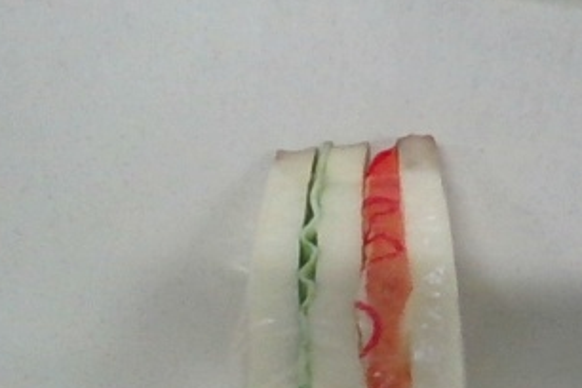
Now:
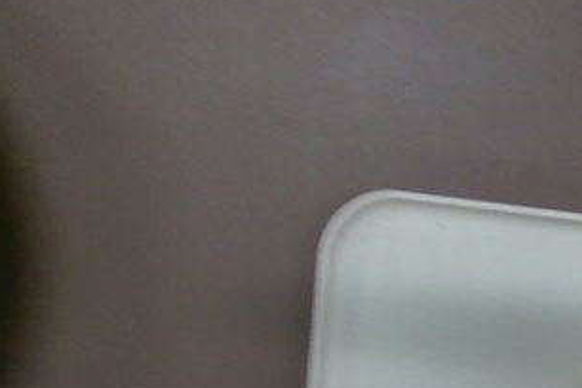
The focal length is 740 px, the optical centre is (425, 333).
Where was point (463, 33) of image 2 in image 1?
out of view
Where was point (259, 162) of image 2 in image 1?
out of view
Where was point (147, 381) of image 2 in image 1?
out of view
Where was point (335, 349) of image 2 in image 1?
out of view
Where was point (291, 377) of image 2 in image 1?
out of view
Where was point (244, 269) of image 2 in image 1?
out of view
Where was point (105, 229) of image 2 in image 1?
out of view
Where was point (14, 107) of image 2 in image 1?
out of view
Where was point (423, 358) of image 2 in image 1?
out of view
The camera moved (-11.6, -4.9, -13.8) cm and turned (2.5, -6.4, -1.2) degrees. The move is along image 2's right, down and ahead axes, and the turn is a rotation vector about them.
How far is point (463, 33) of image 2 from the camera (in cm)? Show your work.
In image 1: out of view, so can't triangulate
Depth ≈ 32.8 cm
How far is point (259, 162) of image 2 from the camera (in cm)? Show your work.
In image 1: out of view, so can't triangulate
Depth ≈ 34.5 cm
